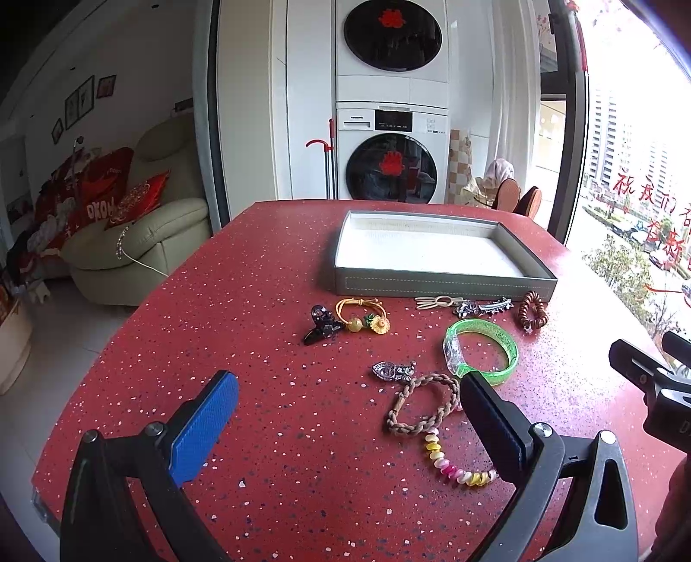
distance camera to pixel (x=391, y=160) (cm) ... 127.0
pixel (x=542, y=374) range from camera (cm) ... 19.8
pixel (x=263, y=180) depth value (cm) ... 109.6
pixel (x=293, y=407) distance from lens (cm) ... 18.7
